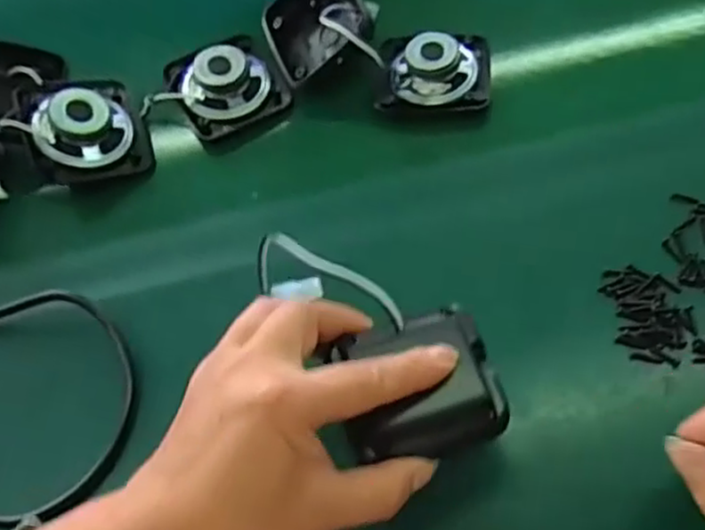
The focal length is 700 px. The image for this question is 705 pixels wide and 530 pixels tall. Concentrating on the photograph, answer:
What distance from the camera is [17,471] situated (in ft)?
1.245

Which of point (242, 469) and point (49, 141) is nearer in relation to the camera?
point (242, 469)

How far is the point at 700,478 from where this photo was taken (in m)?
0.255

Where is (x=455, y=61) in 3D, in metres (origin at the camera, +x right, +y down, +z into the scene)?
(0.067, -0.125, 0.454)

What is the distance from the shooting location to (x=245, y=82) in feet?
1.582

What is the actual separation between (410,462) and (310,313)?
75 millimetres

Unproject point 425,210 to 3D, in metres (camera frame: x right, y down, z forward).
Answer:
(0.048, -0.033, 0.456)

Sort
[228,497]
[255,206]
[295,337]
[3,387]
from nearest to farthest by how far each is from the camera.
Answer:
[228,497]
[295,337]
[3,387]
[255,206]

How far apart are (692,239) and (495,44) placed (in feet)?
2.599

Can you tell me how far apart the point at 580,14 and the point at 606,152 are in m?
0.675

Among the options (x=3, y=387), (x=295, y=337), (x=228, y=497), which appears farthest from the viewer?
(x=3, y=387)

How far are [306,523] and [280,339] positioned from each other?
0.073 m

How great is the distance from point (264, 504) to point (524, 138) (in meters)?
0.310

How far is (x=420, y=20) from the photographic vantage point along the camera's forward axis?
42.12 inches

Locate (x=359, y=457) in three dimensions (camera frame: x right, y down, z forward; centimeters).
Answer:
(0.4, 8.2, 29.5)

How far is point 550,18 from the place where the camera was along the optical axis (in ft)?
3.479

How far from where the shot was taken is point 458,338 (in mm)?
310

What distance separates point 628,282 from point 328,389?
0.633 ft

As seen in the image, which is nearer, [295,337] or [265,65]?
[295,337]

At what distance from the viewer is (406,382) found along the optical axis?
11.05 inches

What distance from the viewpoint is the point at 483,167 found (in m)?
0.463

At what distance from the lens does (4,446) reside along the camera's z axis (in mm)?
388

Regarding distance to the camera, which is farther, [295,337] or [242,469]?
[295,337]
